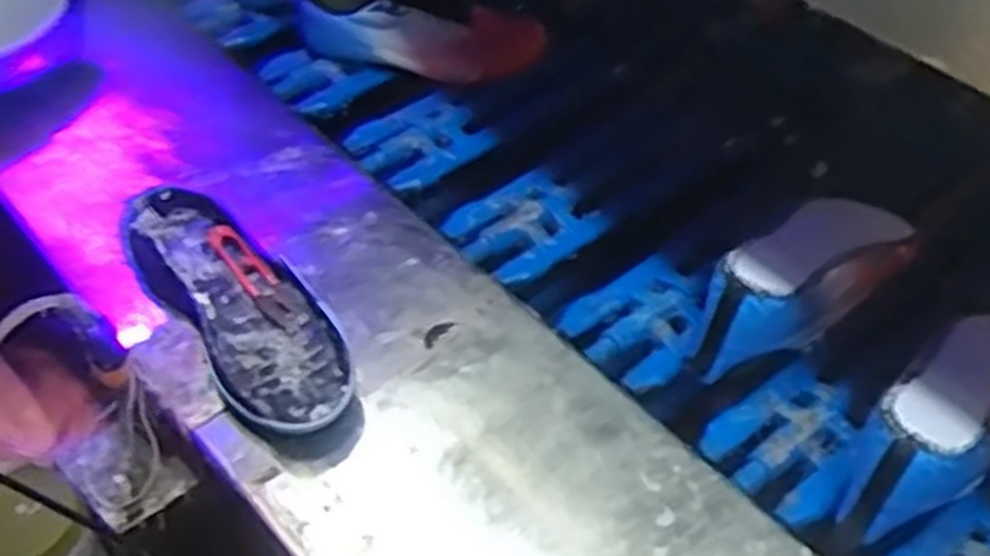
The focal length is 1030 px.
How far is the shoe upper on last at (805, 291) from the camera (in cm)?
75.6
